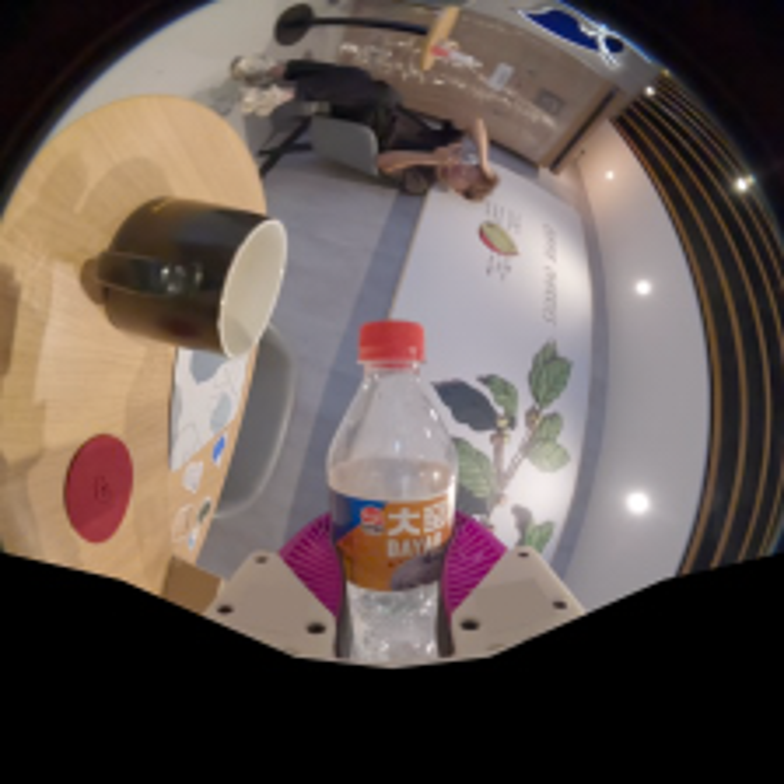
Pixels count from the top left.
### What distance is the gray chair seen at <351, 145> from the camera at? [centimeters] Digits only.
115

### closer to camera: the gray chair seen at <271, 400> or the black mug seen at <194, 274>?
black mug

